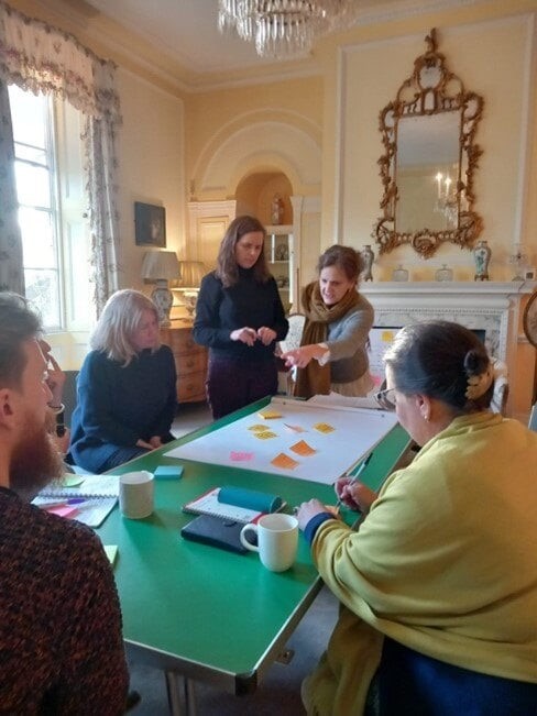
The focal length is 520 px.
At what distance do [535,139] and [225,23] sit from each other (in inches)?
104

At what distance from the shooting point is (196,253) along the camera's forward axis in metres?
5.58

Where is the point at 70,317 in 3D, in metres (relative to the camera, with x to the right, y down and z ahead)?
(-1.64, -0.34, 4.28)

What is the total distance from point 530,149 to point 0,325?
4.26 m

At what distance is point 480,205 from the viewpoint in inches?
163

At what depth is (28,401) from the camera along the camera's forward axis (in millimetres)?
753

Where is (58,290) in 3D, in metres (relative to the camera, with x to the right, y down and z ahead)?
(-1.70, -0.54, 4.19)

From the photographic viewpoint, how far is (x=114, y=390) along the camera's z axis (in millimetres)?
1965

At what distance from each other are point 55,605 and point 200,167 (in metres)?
5.36

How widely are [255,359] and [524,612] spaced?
1652mm

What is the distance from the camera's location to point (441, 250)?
4312 millimetres

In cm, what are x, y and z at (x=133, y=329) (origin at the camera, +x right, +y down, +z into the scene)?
(-51, -11, 196)

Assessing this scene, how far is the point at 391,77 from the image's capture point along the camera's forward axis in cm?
426

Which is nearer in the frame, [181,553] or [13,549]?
[13,549]

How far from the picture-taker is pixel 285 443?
168 cm

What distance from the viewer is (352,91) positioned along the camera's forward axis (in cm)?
439

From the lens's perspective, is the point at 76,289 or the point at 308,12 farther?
the point at 76,289

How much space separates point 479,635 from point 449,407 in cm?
39

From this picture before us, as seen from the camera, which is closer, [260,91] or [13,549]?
[13,549]

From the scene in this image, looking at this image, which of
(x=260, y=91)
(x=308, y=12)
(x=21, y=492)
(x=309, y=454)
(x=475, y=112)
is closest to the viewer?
(x=21, y=492)

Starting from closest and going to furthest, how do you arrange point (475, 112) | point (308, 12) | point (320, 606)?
point (320, 606) < point (308, 12) < point (475, 112)

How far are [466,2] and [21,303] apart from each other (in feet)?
14.3

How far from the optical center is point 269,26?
2424 mm
